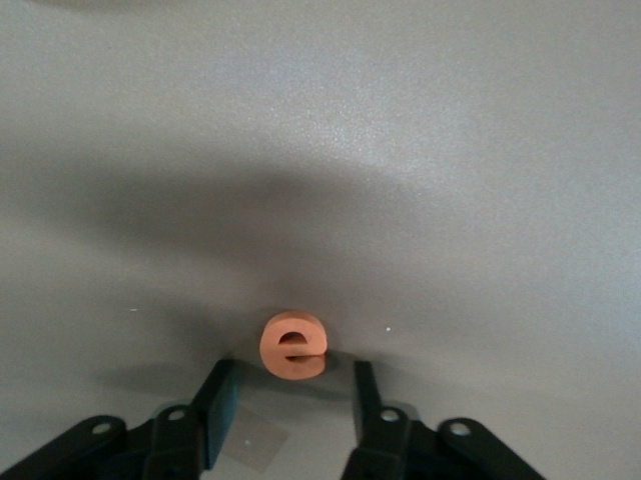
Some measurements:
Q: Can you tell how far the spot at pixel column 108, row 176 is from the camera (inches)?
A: 5.5 inches
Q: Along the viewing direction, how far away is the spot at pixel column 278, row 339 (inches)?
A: 5.8 inches
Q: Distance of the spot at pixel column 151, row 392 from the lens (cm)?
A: 15.6 centimeters
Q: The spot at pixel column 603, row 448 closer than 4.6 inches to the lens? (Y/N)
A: N
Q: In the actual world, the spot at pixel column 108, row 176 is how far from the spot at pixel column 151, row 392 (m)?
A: 0.087 meters
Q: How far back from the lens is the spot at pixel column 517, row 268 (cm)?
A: 15.5 centimeters
